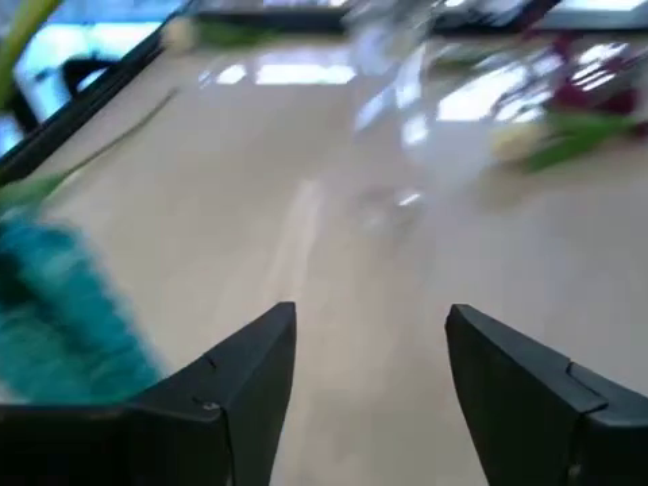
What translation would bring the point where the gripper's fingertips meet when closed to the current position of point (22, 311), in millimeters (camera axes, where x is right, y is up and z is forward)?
(-114, -3, 39)

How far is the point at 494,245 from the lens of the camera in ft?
1.01

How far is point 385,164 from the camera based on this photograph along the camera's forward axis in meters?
0.39

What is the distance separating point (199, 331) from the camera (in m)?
0.27

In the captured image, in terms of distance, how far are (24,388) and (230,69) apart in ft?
1.58

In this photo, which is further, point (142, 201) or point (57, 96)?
point (57, 96)

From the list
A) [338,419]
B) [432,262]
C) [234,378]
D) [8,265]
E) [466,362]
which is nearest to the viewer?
[234,378]

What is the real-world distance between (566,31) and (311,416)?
0.59 meters

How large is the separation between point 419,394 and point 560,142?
261 mm

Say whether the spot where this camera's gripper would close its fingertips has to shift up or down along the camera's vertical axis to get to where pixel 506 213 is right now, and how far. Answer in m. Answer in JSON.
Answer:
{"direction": "up", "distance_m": 0.042}

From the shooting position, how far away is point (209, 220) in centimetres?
34.5

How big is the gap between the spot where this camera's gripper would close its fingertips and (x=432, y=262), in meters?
0.20

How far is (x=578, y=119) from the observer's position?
1.223 ft

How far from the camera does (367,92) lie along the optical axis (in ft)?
1.60

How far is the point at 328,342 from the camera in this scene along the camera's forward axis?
0.26 m

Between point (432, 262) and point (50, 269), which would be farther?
point (432, 262)

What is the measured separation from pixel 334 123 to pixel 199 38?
289 millimetres

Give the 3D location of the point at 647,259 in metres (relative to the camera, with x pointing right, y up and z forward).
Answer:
(0.218, -0.011, 0.289)

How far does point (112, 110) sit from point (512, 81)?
1.460 feet

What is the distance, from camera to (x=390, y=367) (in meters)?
0.24

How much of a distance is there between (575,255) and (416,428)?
6.71 inches

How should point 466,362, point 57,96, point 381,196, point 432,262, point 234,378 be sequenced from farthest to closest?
point 57,96 → point 381,196 → point 432,262 → point 466,362 → point 234,378

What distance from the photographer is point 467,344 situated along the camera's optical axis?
0.09m

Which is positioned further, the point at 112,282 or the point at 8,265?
the point at 112,282

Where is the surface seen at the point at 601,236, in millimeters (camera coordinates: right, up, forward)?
(198, 4, 307)

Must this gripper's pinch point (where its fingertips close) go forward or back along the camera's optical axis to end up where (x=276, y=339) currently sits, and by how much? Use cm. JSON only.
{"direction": "back", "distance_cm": 2.7}

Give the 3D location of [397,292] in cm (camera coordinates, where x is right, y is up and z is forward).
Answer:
(4.8, -3.2, 28.3)
